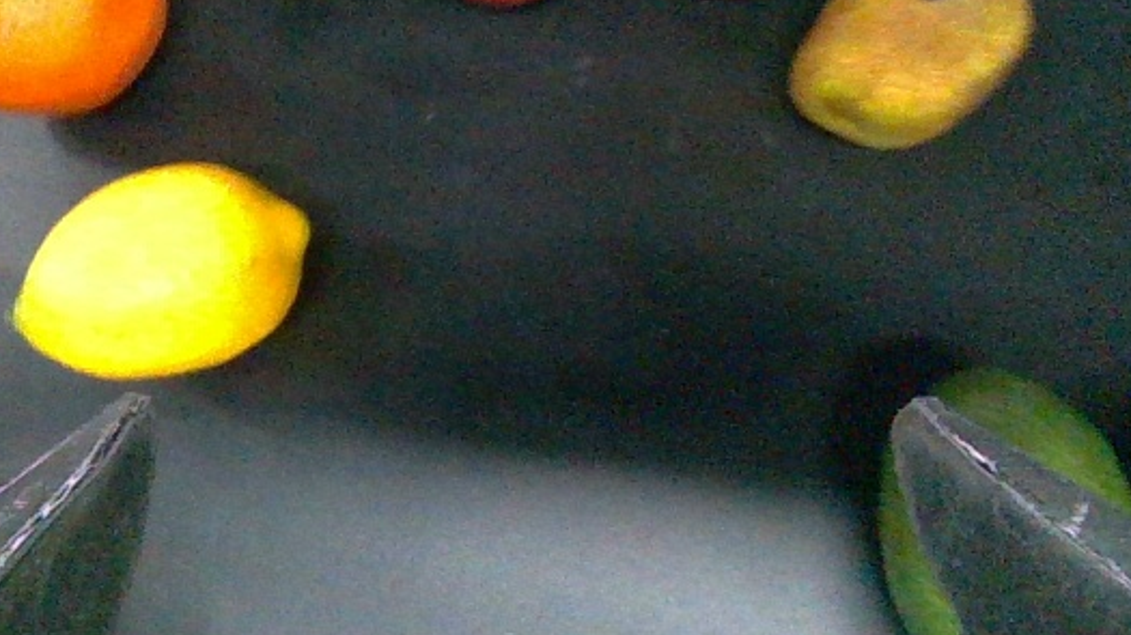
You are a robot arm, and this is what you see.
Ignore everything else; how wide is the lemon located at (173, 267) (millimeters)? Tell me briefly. About 77 millimeters.
